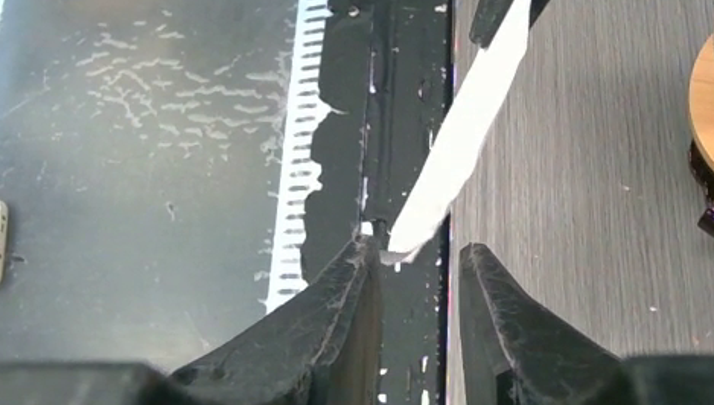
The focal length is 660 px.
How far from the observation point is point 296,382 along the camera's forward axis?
73mm

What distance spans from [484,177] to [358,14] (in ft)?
0.571

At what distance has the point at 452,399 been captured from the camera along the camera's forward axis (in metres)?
0.415

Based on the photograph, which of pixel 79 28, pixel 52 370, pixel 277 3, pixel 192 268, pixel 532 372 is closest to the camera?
pixel 52 370

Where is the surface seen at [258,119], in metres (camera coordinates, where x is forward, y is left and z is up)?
(0.531, 0.077, 0.066)

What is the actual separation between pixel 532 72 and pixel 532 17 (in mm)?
294

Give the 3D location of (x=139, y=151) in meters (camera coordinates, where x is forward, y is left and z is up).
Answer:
(0.569, 0.179, 0.043)

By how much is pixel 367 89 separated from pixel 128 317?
0.252 metres

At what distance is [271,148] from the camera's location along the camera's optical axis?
1.701ft

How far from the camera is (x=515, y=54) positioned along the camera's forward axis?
17.6cm

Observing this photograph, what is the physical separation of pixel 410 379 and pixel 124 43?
0.399 m

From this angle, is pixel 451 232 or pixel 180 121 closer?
pixel 451 232

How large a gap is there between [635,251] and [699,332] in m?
0.059

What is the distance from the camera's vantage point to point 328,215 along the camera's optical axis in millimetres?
483

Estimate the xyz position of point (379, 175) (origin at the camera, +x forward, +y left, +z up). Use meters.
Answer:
(0.476, -0.018, 0.019)

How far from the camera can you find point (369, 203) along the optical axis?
47.3 centimetres

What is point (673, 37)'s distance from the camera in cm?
42.0

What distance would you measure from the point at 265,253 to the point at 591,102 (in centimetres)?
25.6

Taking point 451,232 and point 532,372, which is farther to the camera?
point 451,232

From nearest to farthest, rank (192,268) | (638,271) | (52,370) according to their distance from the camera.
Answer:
(52,370), (638,271), (192,268)

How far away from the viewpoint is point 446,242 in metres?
0.446

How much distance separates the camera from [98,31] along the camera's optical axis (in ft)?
2.064

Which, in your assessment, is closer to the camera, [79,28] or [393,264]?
[393,264]
